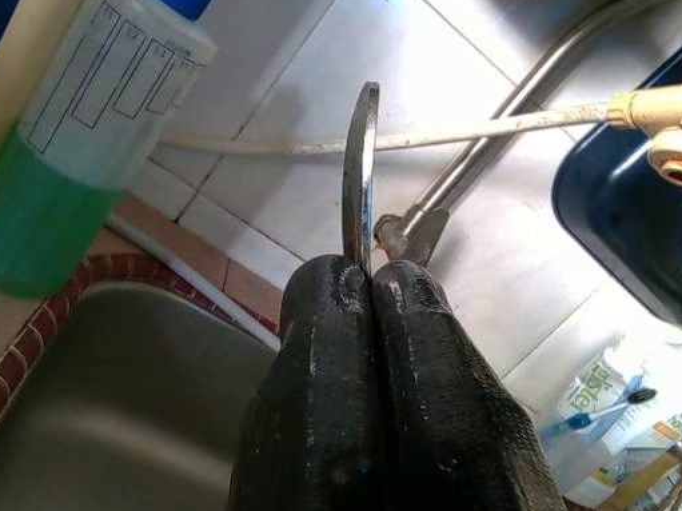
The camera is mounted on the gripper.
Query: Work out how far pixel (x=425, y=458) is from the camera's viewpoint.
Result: Close to 58 millimeters.
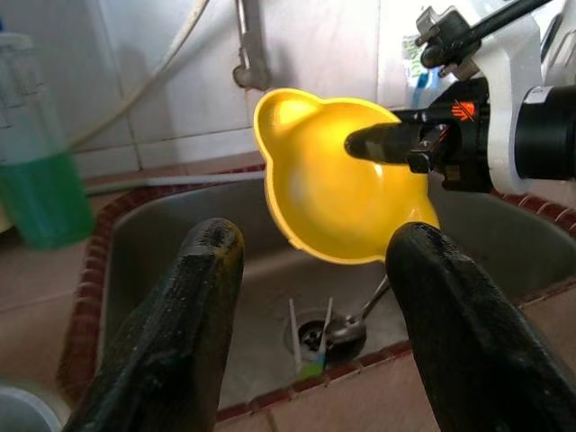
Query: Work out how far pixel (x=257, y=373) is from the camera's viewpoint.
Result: Close to 382 millimeters.
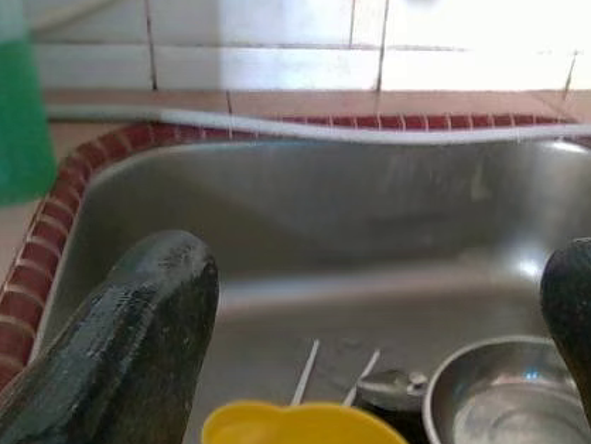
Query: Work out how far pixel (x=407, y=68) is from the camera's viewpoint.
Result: Close to 503 millimeters.
